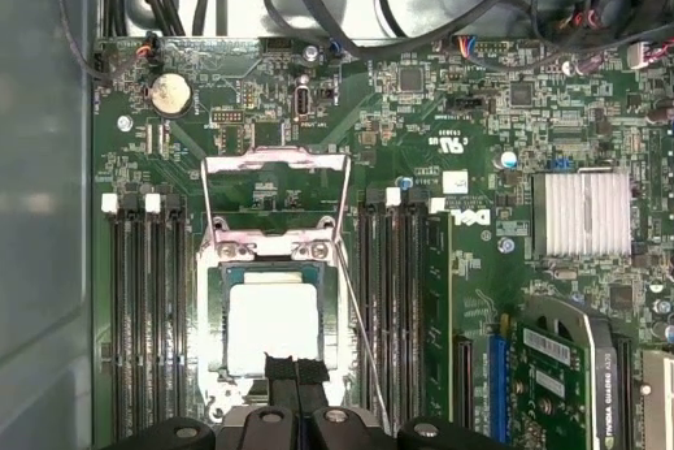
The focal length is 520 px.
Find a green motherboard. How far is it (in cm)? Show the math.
Pixel: (416, 163)
Edge pixels: (92, 243), (668, 265)
Size in the image = √((668 − 92)² + (265 − 243)²) = 576 px
True size ≈ 30.1 cm
Distance = focal length × true size / size in the image = 520 × 30.1 / 576 = 27.2 cm
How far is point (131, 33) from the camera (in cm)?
28.0
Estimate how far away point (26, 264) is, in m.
0.19
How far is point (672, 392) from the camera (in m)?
0.25
